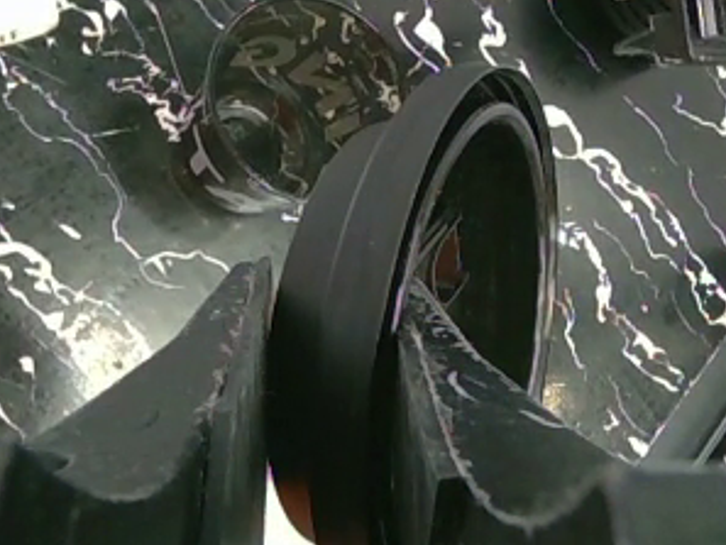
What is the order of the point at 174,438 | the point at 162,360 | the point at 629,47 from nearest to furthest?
the point at 174,438, the point at 162,360, the point at 629,47

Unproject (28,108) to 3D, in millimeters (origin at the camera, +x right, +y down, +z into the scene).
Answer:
(-149, -73, 417)

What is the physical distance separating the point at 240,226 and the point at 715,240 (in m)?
0.304

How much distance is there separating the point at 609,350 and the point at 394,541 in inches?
17.26

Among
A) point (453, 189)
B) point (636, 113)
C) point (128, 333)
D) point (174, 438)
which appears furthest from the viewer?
point (636, 113)

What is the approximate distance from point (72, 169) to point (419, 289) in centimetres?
32.4

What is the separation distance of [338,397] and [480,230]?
73 millimetres

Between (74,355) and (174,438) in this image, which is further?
(74,355)

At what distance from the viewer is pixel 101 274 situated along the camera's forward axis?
42.3 centimetres

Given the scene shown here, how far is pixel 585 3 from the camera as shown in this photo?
1.862 feet

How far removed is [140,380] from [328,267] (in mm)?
31

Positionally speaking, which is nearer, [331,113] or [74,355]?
[74,355]

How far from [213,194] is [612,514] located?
15.88 inches

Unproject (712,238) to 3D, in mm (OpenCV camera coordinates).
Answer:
(214, -22, 586)

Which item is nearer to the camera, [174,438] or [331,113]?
[174,438]

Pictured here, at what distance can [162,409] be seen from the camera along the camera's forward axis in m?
0.090

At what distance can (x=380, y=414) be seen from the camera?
117mm

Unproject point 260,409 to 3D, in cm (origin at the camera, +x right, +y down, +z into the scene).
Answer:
(-1.1, 1.5, 10.5)

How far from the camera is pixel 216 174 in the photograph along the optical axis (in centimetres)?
40.2

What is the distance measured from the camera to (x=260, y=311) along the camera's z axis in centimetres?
12.5

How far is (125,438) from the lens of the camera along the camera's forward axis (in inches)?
3.24

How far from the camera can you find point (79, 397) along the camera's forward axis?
1.355ft

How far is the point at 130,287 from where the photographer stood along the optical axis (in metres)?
0.428
